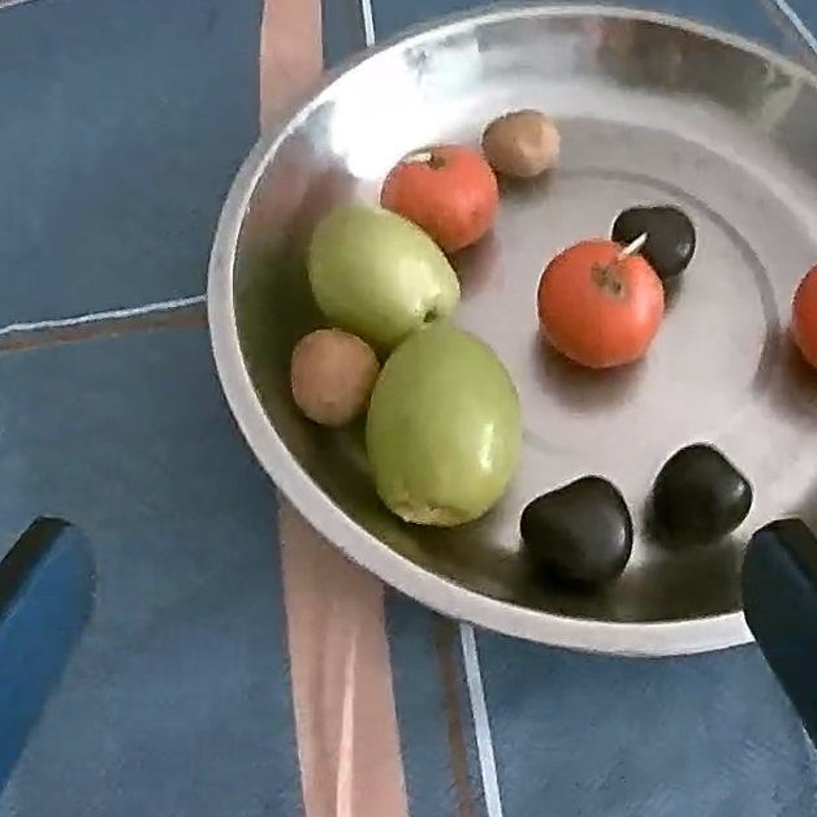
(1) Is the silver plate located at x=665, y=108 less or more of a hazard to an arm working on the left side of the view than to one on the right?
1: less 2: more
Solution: 1
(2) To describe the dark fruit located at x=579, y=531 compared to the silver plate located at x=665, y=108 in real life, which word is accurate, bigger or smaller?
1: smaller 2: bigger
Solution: 1
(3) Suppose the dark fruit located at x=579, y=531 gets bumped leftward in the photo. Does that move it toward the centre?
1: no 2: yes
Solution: 2
